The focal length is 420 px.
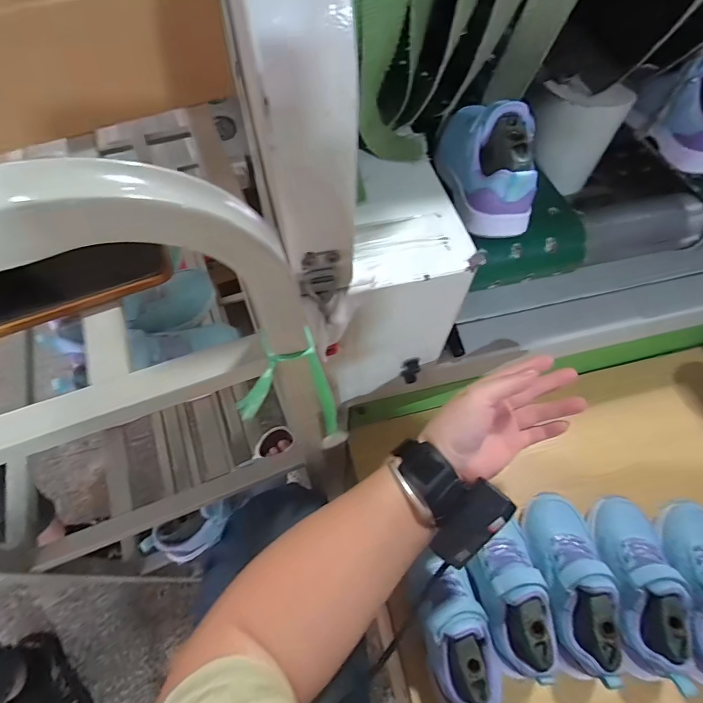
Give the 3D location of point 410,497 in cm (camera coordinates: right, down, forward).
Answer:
(4.8, 11.7, 34.1)

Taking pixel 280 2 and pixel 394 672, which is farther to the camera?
pixel 394 672

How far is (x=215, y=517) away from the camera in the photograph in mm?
555

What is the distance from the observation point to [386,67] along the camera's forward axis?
1.028ft

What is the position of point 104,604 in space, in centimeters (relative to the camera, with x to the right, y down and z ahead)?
(-64.3, 65.6, 111.1)

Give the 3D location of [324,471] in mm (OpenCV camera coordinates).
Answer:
(-32, 138, 492)

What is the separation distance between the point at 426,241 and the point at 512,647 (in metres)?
0.380

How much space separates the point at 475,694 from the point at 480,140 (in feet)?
1.540

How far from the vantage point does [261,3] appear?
0.475 ft

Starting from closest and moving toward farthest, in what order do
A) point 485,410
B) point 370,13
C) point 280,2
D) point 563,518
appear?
1. point 280,2
2. point 370,13
3. point 485,410
4. point 563,518

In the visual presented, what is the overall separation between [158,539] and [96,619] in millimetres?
806

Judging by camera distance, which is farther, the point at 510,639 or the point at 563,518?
the point at 563,518

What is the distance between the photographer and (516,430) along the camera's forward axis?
40.0 centimetres

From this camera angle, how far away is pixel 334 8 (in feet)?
0.490

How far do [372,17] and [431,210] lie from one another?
13.5cm

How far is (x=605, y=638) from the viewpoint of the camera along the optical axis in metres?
0.380

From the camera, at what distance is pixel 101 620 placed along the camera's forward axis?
109.2 centimetres

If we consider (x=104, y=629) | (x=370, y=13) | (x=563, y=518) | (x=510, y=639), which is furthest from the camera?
(x=104, y=629)

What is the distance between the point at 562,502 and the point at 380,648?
0.812 feet

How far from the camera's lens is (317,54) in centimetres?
15.6

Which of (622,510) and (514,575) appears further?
(622,510)

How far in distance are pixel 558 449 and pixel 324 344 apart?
424mm

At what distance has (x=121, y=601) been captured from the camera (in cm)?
112.0
